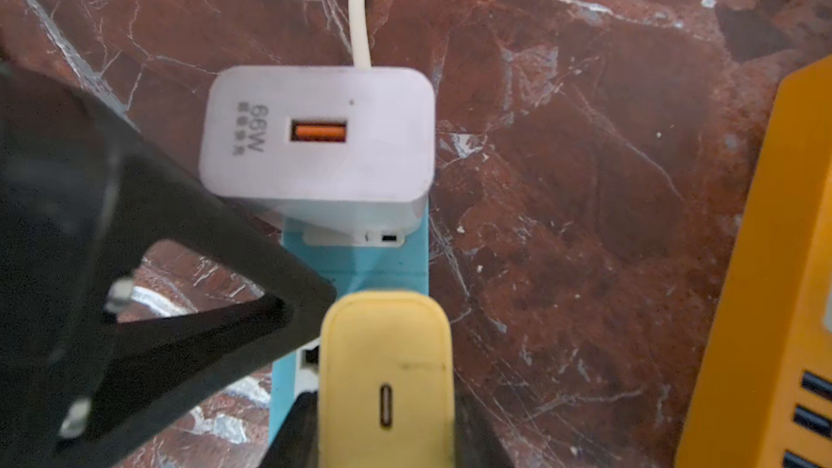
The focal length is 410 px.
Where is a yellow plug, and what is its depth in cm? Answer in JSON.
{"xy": [385, 341], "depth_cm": 8.5}
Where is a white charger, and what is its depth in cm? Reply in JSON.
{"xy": [317, 138], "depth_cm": 8.9}
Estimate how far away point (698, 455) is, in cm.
13.3
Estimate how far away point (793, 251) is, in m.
0.130
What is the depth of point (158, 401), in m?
0.084
